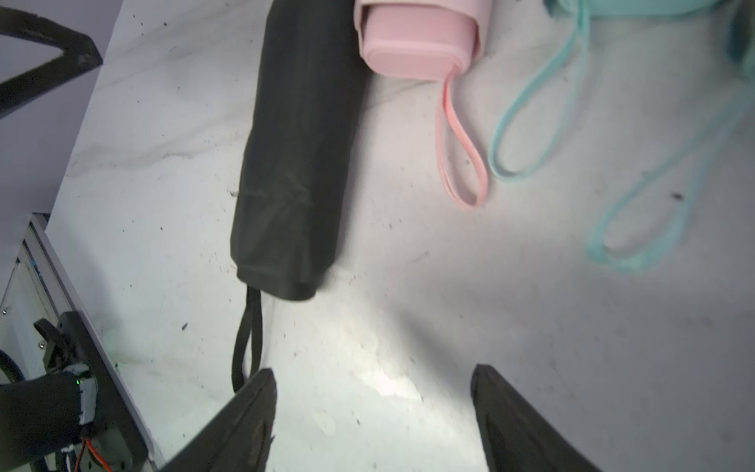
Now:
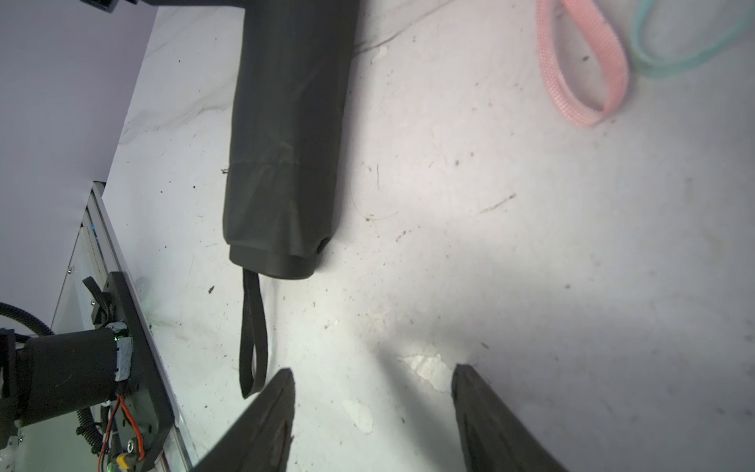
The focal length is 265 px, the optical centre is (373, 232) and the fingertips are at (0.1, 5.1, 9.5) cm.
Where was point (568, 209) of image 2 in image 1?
[460, 264]
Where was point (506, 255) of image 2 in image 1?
[424, 296]
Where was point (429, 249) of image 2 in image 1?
[373, 290]
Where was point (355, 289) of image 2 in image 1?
[318, 322]
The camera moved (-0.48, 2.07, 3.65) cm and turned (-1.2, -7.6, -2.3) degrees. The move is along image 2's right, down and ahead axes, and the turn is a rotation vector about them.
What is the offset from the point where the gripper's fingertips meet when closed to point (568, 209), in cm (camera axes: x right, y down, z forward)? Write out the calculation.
Same point in image 1: (460, 264)
Lens distortion: small
Without the rotation = (460, 264) rotated by (1.2, 7.6, 2.3) degrees = (499, 264)
Disparity in x = 499 - 568 = -69 px
Pixels from centre = 499 - 373 = 126 px
Depth = (focal length * move right - pixels from centre * move ahead) / disparity = (265 * (-0.48) - 126 * 3.65) / (-69) = (-127.2 - 459.9) / (-69) = -587.1 / (-69) = 8.5 cm
Right of the camera = (x - centre x) * depth / focal length = (568 - 373) * 8.5 / 265 = 6.3 cm
Down from the camera = (y - centre y) * depth / focal length = (209 - 232) * 8.5 / 265 = -0.7 cm
From the fingertips = (right, down, depth) - fingertips = (6.3, -0.7, 8.5) - (0.1, 5.1, 9.5) = (6.2, -5.8, -1.0) cm
Between the fingers? no
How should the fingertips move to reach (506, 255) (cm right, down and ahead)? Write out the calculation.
Same point in image 1: (424, 296)
Lens distortion: small
Without the rotation = (424, 296) rotated by (1.2, 7.6, 2.3) degrees = (459, 295)
Disparity in x = 459 - 506 = -47 px
Pixels from centre = 459 - 373 = 86 px
Depth = (focal length * move right - pixels from centre * move ahead) / disparity = (265 * (-0.48) - 86 * 3.65) / (-47) = (-127.2 - 313.9) / (-47) = -441.1 / (-47) = 9.4 cm
Right of the camera = (x - centre x) * depth / focal length = (506 - 373) * 9.4 / 265 = 4.7 cm
Down from the camera = (y - centre y) * depth / focal length = (255 - 232) * 9.4 / 265 = 0.8 cm
From the fingertips = (right, down, depth) - fingertips = (4.7, 0.8, 9.4) - (0.1, 5.1, 9.5) = (4.6, -4.3, -0.1) cm
Between the fingers? no
